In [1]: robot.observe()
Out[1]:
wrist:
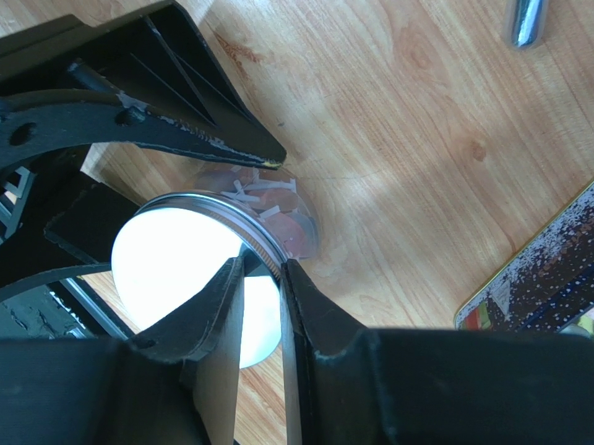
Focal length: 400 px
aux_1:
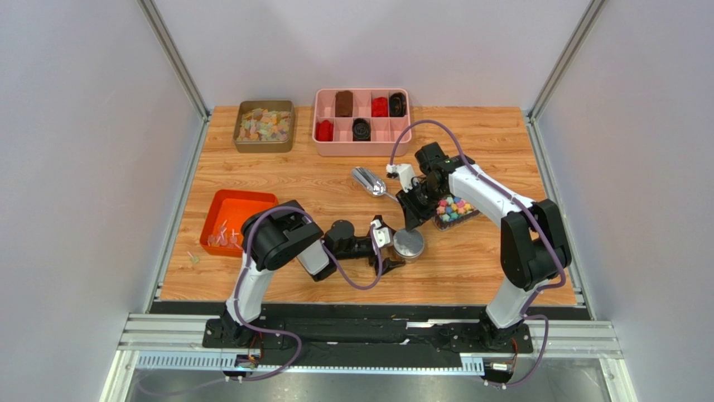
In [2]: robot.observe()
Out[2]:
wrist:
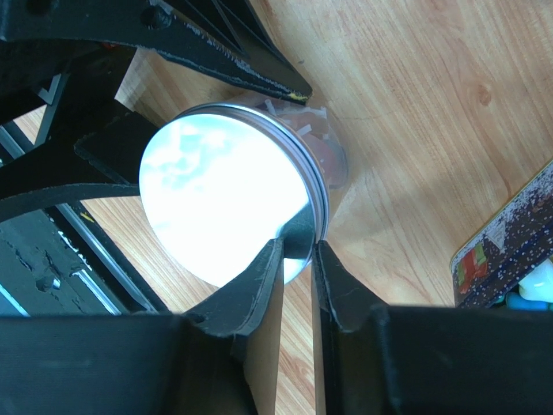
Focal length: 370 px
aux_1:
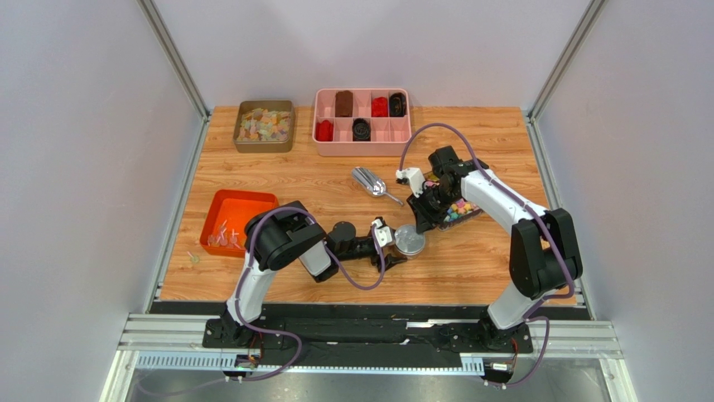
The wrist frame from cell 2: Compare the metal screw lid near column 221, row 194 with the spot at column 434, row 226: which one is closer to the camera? metal screw lid near column 221, row 194
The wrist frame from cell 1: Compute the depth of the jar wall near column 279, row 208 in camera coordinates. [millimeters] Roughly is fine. 171
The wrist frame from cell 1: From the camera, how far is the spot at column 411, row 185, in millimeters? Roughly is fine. 188
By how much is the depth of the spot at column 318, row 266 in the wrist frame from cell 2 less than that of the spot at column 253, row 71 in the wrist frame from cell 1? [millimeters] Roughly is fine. 69
